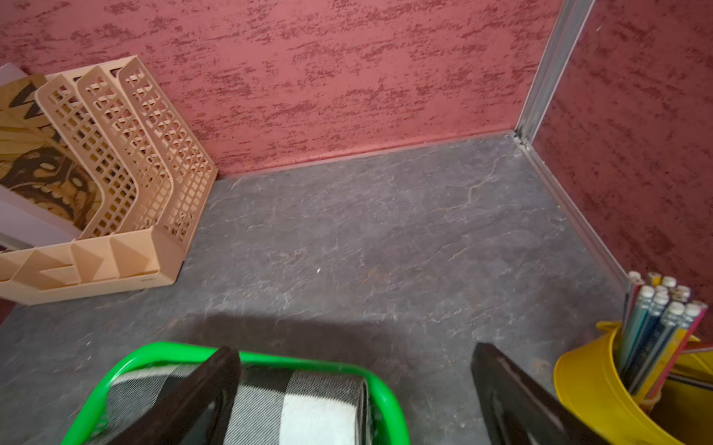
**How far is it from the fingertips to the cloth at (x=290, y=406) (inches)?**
6.9 in

